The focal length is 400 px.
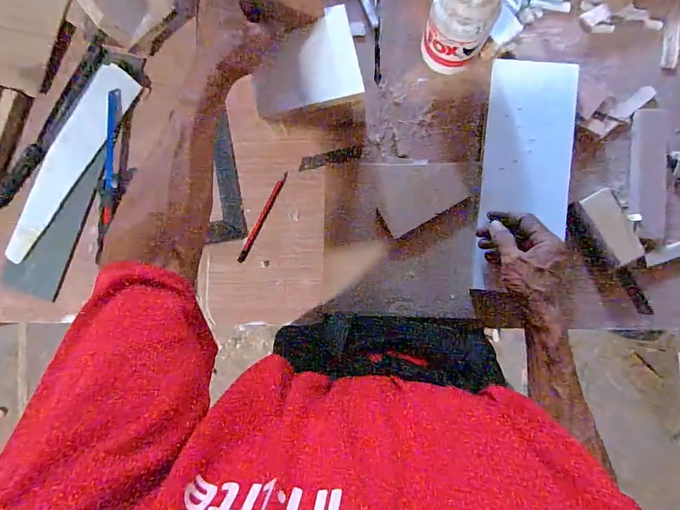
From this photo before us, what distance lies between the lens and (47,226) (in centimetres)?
56.8

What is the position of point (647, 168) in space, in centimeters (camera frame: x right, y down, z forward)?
(40.9, -11.5, 53.6)

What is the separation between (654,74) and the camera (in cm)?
55.1

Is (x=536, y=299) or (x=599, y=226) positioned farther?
(x=599, y=226)

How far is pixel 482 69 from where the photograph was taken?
21.60 inches

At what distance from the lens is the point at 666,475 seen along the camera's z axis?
1.335 m

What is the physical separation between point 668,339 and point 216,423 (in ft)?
4.916

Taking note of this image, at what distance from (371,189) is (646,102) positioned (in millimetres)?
391

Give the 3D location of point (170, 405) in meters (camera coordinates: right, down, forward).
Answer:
(-0.121, 0.107, 0.287)

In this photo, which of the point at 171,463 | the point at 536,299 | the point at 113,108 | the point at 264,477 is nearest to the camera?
the point at 171,463

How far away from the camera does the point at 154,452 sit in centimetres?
26.9

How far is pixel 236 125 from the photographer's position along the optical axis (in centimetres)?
55.4

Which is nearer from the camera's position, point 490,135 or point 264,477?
point 264,477

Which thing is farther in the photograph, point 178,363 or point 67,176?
point 67,176

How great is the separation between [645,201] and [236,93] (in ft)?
1.848

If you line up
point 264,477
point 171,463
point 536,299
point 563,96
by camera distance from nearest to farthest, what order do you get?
point 171,463 → point 264,477 → point 536,299 → point 563,96

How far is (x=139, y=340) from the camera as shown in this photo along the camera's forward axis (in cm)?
28.5

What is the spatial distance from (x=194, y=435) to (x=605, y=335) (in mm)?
1273

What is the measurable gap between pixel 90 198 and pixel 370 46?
45.4 cm

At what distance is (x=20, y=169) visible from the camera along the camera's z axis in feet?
1.900

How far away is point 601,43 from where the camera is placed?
54.9 centimetres

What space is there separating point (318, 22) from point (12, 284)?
0.554 metres

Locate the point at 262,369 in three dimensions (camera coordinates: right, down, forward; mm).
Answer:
(-65, 96, 335)
